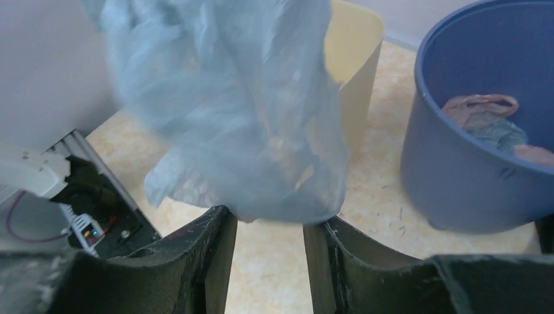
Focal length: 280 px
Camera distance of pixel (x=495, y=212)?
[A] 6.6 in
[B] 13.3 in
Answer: [B]
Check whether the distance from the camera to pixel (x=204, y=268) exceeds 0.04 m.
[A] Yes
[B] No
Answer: [A]
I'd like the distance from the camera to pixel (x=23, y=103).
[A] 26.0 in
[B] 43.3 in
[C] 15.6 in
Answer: [A]
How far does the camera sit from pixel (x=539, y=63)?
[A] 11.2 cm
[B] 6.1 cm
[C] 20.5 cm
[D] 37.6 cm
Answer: [D]
